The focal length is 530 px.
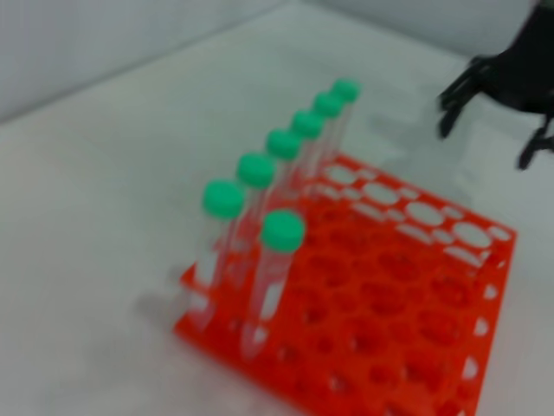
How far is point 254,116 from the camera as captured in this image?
1.861ft

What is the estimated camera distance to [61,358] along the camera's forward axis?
305 mm

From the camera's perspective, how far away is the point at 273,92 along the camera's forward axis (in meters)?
0.62

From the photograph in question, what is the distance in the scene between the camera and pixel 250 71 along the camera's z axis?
652 millimetres

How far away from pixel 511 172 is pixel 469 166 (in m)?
0.05

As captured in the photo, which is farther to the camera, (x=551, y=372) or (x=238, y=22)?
(x=238, y=22)

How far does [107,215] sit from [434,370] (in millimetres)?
255

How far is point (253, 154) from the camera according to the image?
0.29 m

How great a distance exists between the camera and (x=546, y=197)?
0.57m

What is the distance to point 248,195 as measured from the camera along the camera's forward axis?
29.3cm

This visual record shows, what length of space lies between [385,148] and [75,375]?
1.300ft

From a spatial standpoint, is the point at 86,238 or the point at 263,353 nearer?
the point at 263,353

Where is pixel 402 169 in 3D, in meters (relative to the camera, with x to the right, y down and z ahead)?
(0.136, -0.042, 0.549)

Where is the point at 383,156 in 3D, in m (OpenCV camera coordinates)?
(0.119, -0.057, 0.561)

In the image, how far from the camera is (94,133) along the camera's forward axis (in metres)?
0.48

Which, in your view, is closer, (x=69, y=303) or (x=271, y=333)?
(x=271, y=333)

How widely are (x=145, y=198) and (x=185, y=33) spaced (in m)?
0.31

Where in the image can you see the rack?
(407, 347)
